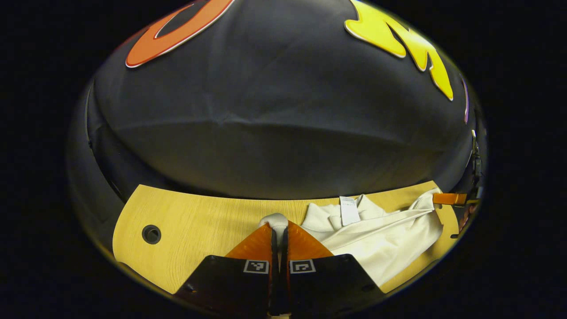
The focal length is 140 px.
| estimated depth of point (x=325, y=77) (inches) | 5.3 |
| estimated depth of point (x=245, y=221) (inches) | 8.4 |
| estimated depth of point (x=196, y=212) (inches) | 8.2 |
| estimated depth of point (x=336, y=245) (inches) | 6.6 |
| estimated depth of point (x=299, y=113) (inches) | 6.4 |
| estimated depth of point (x=161, y=153) (inches) | 7.5 |
| measured depth of point (x=378, y=171) (inches) | 9.2 |
